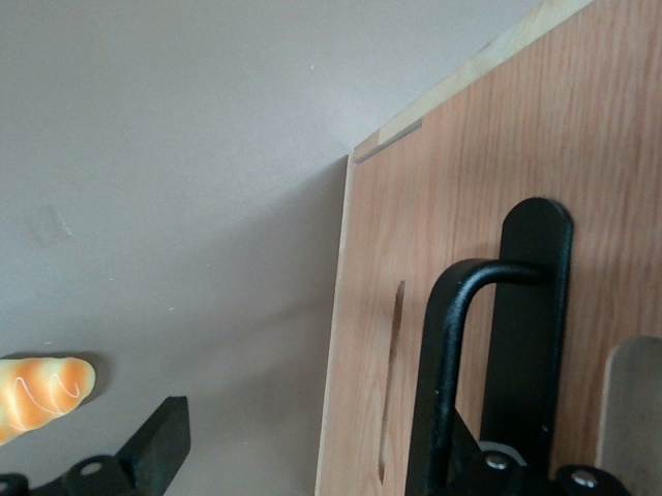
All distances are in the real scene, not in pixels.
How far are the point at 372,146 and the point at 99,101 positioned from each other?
0.226 meters

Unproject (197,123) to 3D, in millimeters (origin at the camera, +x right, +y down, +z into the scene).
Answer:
(-118, -113, 345)

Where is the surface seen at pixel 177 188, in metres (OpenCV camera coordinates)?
(-0.134, -0.056, 0.342)

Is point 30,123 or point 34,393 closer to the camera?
point 34,393

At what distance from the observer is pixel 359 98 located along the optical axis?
382 mm

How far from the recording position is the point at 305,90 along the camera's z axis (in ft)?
1.209

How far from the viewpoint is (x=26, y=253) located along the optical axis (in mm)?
315

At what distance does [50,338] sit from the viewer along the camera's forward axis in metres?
0.320

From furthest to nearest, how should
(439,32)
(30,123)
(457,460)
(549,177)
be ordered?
(439,32), (30,123), (549,177), (457,460)

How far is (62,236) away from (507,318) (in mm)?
334

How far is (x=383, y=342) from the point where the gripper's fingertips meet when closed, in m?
0.105

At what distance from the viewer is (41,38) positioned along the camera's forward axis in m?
0.315

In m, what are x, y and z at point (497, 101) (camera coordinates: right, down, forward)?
(0.069, -0.065, 0.169)

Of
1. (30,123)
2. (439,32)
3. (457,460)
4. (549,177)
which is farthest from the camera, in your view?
(439,32)

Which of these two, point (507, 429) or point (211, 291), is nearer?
point (507, 429)

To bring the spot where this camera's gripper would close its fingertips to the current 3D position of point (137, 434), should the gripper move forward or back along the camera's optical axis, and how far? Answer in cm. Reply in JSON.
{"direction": "back", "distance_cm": 4.6}

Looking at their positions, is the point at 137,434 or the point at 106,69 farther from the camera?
the point at 106,69

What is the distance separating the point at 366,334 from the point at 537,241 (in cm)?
17.0

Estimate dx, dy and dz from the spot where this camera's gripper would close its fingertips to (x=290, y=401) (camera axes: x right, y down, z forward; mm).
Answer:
(-29, 85, 209)

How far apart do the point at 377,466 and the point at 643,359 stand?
0.186 meters

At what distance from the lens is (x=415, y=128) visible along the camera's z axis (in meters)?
0.245

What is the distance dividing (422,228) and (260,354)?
0.692 ft

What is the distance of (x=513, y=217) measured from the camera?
14.9 cm

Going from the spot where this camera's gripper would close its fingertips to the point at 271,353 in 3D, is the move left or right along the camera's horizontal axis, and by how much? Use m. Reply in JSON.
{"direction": "left", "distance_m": 0.045}

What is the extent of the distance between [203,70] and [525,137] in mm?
293

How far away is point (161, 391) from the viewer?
34.3 centimetres

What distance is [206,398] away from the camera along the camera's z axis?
353mm
